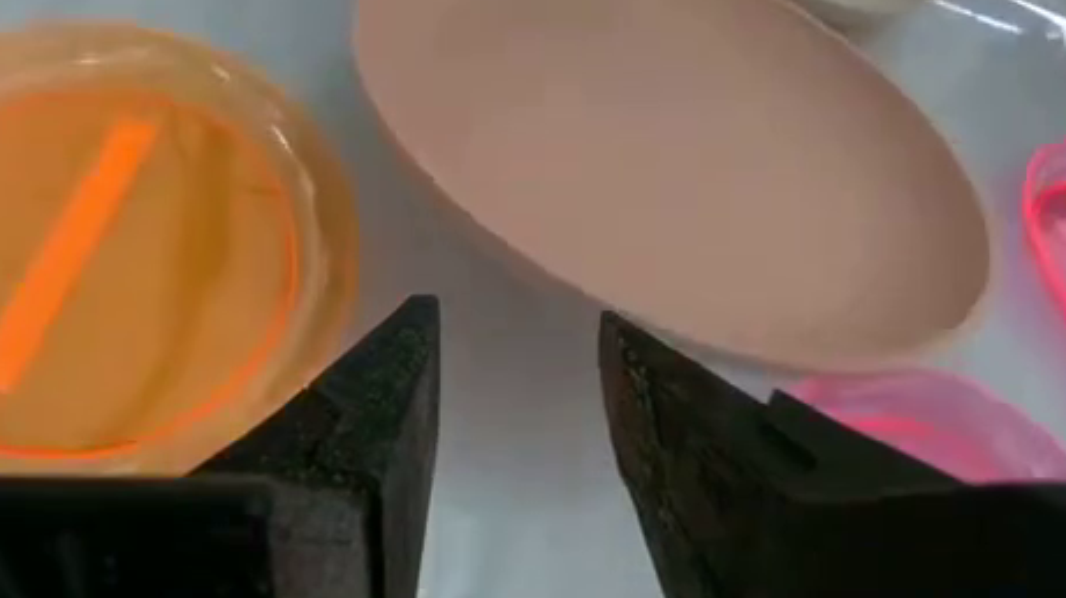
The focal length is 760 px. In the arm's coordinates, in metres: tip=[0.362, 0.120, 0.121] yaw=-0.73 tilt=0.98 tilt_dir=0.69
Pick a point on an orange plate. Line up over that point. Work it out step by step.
Orange plate: at (54, 251)
Where the gripper would land: (382, 509)
Offset right in the picture ≈ -0.102 m
Offset up in the picture ≈ 0.064 m
Picture right, in the arm's axes = (cos(yaw), sin(yaw)) = (cos(-0.73), sin(-0.73)) = (0.745, -0.667)
Picture up, in the arm's axes = (-sin(yaw), cos(yaw)) = (0.667, 0.745)
Move = offset right × picture right + offset up × picture up = -0.102 × (0.745, -0.667) + 0.064 × (0.667, 0.745) = (-0.033, 0.116) m
Target = tip + move = (0.362, 0.120) + (-0.033, 0.116) = (0.329, 0.236) m
Length of the move = √((-0.033)² + 0.116²) = 0.121 m
Lined up before the move (within 0.02 m)? 0.121 ≥ 0.02, so no
